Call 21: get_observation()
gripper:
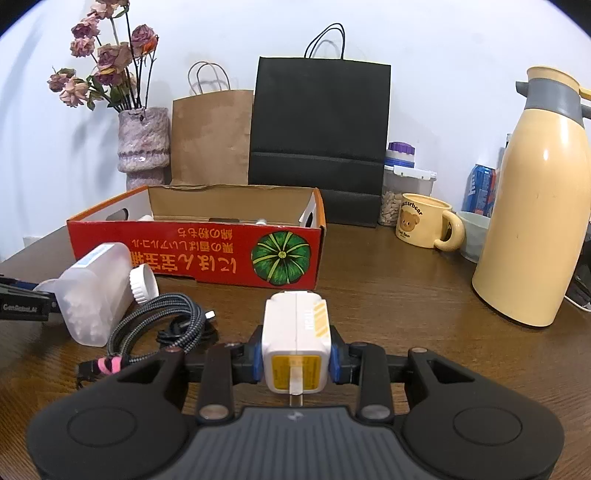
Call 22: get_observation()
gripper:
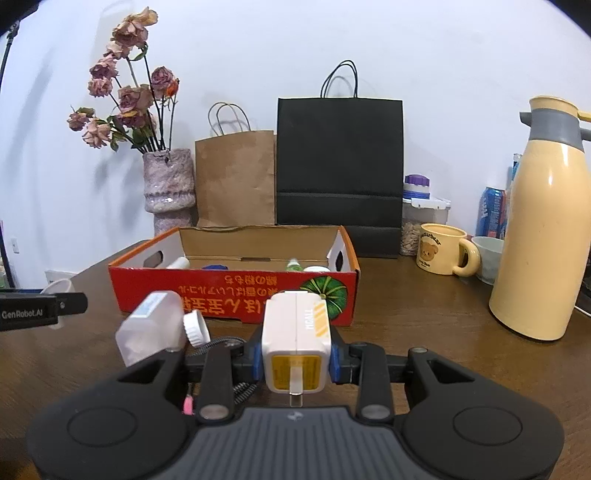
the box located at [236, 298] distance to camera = 31 centimetres
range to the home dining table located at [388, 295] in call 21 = 29 centimetres
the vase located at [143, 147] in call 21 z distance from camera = 49 centimetres
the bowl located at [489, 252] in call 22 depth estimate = 38 centimetres
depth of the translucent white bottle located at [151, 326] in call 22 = 21 centimetres
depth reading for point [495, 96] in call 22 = 47 centimetres
